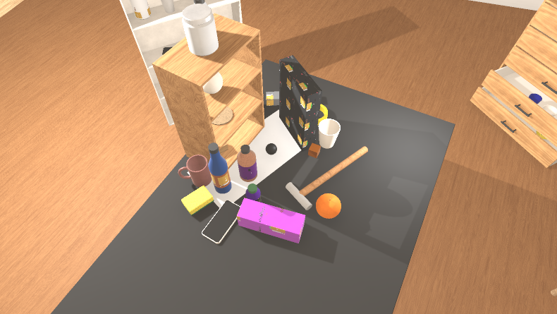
What is the depth value of the block near <314, 150>?
1.25 m.
Is the spot at pixel <325, 179> out past 0.8 m from the camera?
Yep.
how far away is the spot at pixel <258, 226> from the camera in this shot
1.07 m.
Distance from the block near <314, 150> to the bottle near <218, 170>?
0.37 m.
